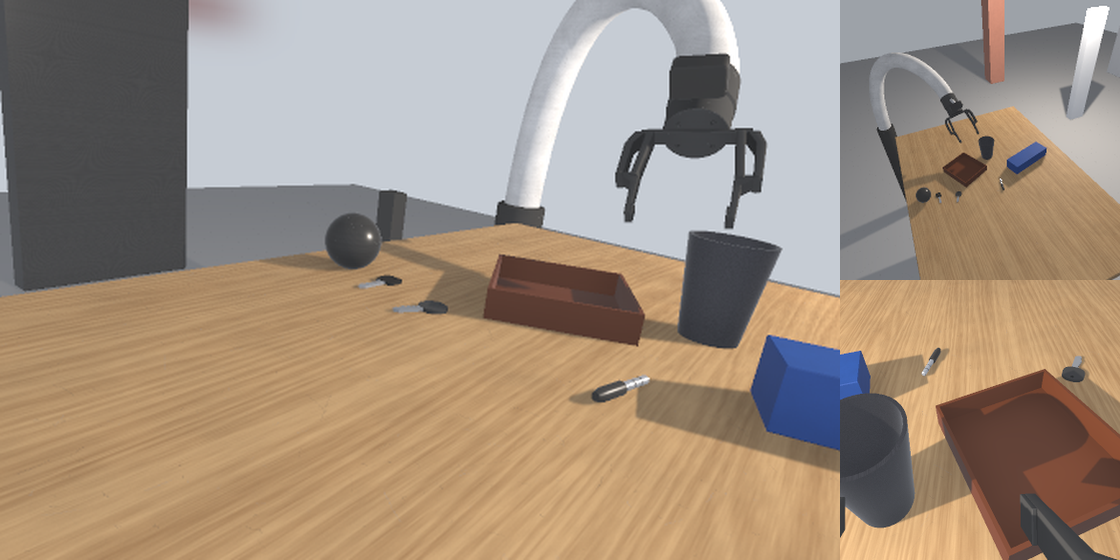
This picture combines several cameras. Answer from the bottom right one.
How far back from the lens is the tray located at x=1043, y=460, in cm?
Answer:
25.6
How far back from the lens is the cup located at x=858, y=448, in cm?
Answer:
21.4
How far back from the lens is the spot at pixel x=955, y=341, in cm?
Answer:
38.9
How far back from the lens is the plug located at x=932, y=360, in cm?
Answer:
34.7
How far back from the lens is the spot at pixel x=1099, y=367, in cm?
Answer:
34.3
How far back from the lens is the key located at x=1074, y=371, in cm?
Answer:
33.3
i need the depth for the spot at pixel x=969, y=324
(Unit: cm)
Answer:
42.1
